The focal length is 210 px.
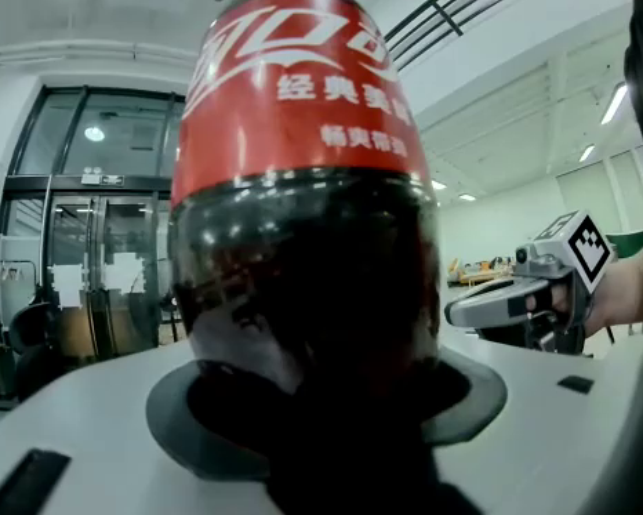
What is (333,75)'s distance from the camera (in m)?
0.065

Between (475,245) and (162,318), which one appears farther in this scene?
(475,245)

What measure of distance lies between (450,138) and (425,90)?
1.243 m

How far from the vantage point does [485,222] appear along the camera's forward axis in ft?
15.100

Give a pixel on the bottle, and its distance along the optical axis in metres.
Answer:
(307,238), 0.067 metres

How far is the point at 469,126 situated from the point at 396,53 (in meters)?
1.304

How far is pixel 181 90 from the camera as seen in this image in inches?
99.40

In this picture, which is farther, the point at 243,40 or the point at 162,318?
the point at 162,318

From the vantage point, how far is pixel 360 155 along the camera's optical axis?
0.228 ft

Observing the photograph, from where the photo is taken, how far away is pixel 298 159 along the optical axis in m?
0.067

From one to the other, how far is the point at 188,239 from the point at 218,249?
20mm

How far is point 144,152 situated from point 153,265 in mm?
1725

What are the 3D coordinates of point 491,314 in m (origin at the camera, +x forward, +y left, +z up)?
(0.160, -0.155, -0.058)

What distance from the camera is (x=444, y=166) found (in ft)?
9.943

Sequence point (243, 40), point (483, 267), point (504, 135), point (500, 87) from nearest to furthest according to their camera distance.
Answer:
point (243, 40) → point (500, 87) → point (504, 135) → point (483, 267)

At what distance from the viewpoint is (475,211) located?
15.638 feet

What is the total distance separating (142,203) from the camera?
2426 mm

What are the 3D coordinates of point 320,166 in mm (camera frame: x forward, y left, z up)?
(67, 0, 31)
